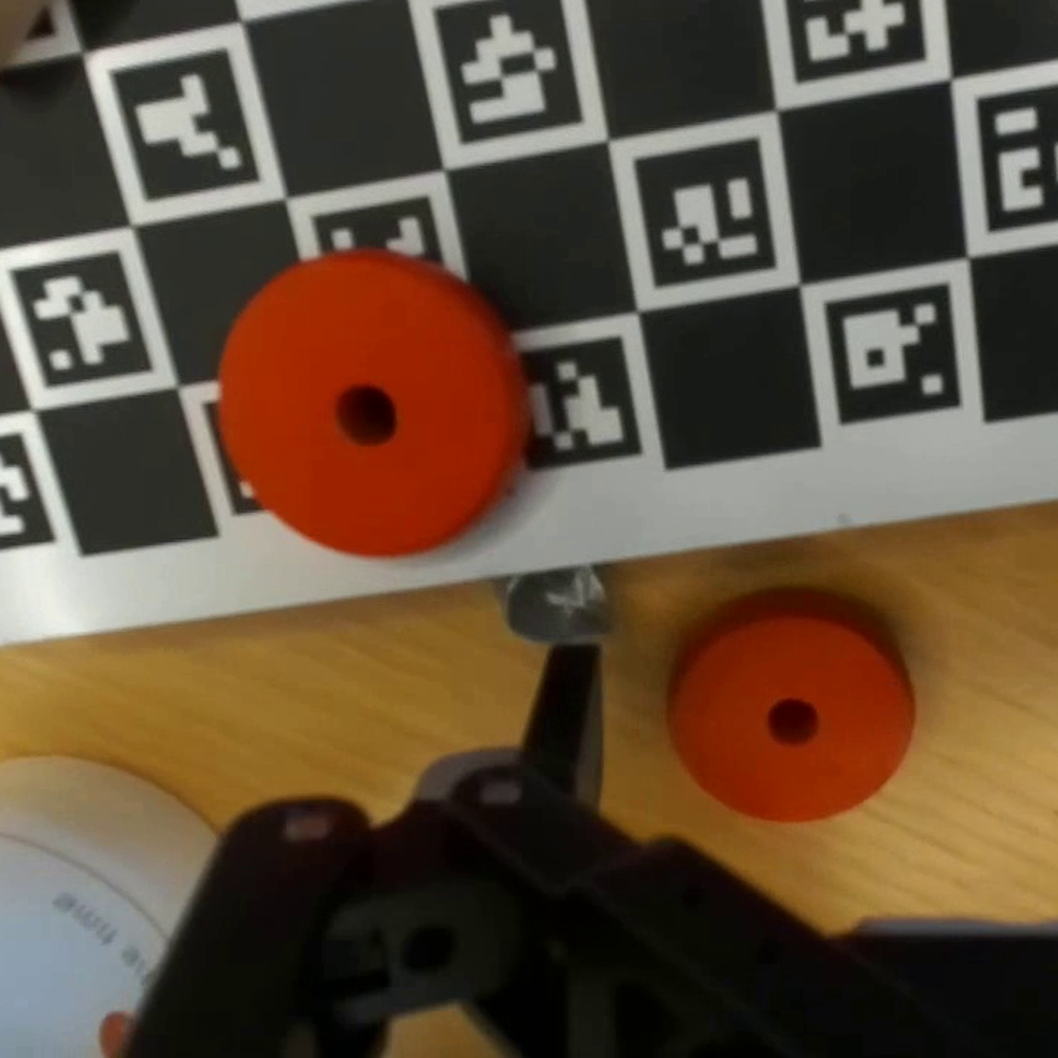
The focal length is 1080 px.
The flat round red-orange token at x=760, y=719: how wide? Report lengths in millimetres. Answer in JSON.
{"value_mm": 36}

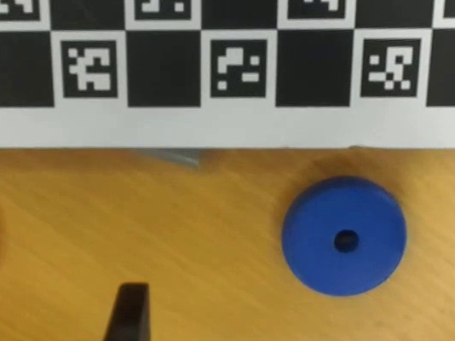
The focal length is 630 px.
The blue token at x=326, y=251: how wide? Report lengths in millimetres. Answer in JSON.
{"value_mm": 38}

